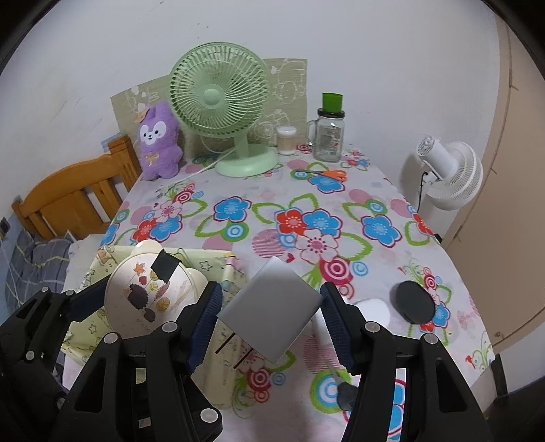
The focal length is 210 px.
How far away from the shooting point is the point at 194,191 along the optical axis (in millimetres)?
469

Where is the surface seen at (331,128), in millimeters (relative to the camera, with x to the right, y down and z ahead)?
(153, -266, 467)

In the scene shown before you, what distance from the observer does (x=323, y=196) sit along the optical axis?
42.6cm

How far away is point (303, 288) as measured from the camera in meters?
0.107

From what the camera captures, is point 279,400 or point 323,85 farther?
point 323,85

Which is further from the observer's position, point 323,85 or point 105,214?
point 105,214

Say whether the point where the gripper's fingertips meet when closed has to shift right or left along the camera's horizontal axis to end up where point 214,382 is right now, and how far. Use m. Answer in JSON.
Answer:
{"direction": "left", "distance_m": 0.044}

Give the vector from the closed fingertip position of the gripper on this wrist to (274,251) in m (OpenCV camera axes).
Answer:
(0.004, -0.008, 0.202)

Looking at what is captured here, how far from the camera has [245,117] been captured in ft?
1.214

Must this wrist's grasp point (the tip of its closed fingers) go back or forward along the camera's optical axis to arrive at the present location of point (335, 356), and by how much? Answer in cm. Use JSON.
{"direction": "forward", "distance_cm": 8.2}

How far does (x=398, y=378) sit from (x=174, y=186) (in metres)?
0.599

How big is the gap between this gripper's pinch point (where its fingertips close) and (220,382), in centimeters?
9.5

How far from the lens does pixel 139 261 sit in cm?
12.9

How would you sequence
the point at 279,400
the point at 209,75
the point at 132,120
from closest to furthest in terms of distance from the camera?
1. the point at 279,400
2. the point at 209,75
3. the point at 132,120

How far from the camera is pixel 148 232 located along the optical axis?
381 mm

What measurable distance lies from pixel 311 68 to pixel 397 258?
0.548m

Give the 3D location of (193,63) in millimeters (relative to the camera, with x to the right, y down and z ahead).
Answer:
(-145, -319, 277)

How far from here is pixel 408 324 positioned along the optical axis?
224 millimetres

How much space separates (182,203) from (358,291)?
1.291ft

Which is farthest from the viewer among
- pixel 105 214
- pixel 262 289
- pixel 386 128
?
pixel 105 214

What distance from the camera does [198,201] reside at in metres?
0.440

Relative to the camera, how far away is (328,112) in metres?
0.444

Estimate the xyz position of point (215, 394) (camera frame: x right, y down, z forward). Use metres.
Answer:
(-0.043, 0.124, 0.122)

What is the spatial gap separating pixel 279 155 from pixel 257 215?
0.882 ft

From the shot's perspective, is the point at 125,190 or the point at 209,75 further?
the point at 125,190

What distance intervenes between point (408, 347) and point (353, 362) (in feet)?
0.084

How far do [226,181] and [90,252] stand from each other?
442mm
